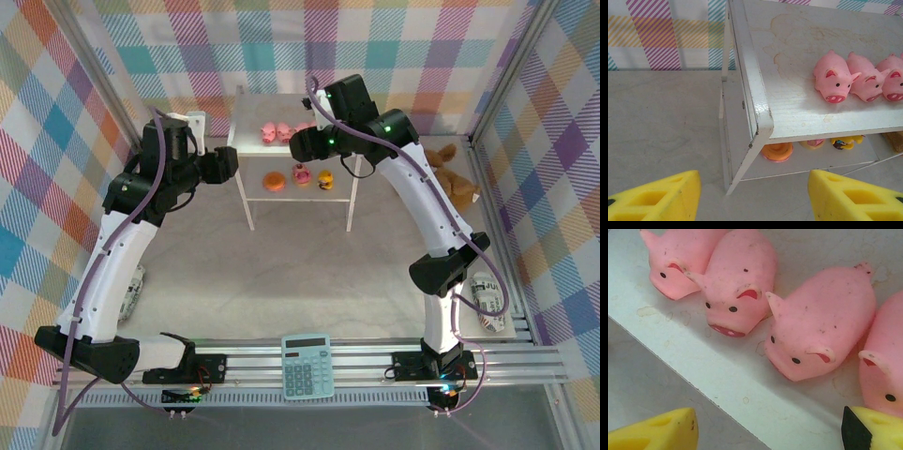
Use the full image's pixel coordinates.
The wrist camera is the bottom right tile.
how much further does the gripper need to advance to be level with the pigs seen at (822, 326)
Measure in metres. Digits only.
0.011
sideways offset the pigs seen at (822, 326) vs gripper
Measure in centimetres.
right: 1.8
